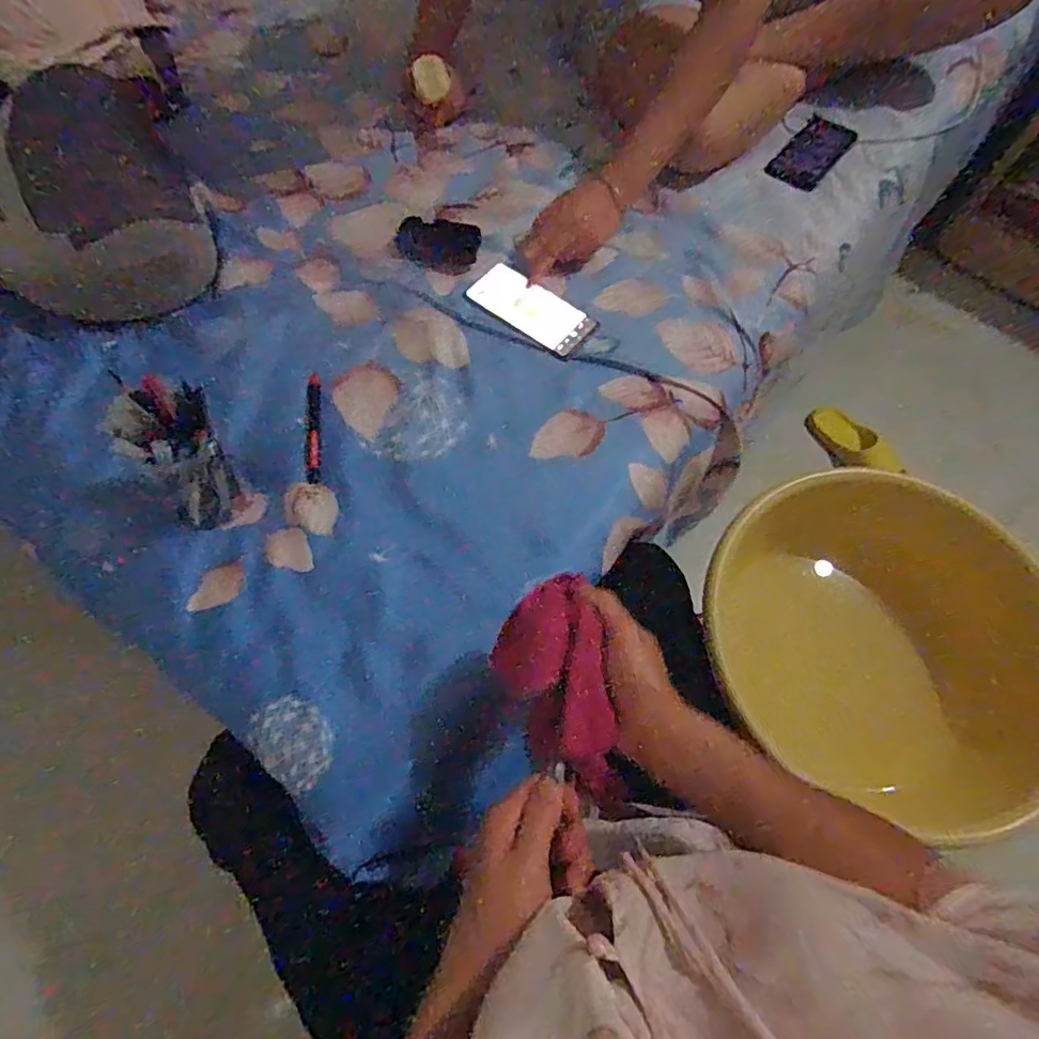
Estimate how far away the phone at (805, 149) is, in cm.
91.4
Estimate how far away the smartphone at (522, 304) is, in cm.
75.5
